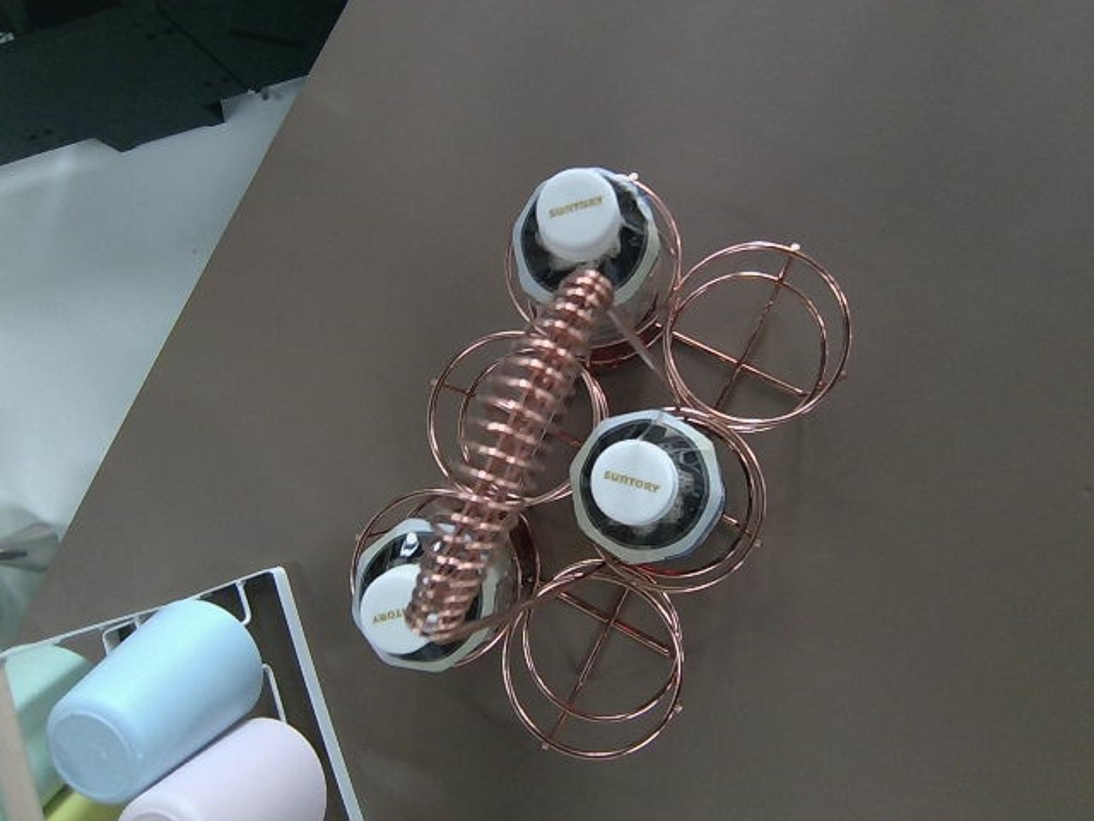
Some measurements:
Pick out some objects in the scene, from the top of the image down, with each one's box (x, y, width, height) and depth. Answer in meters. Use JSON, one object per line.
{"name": "bottle with white cap", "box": [511, 168, 161, 179], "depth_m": 0.286}
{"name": "copper wire bottle rack", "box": [354, 174, 497, 585], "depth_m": 0.487}
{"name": "bottle with white cap", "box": [571, 410, 154, 154], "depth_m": 0.277}
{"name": "bottle with white cap", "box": [352, 518, 169, 154], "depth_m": 0.293}
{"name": "light blue cup", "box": [48, 600, 215, 204], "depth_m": 0.402}

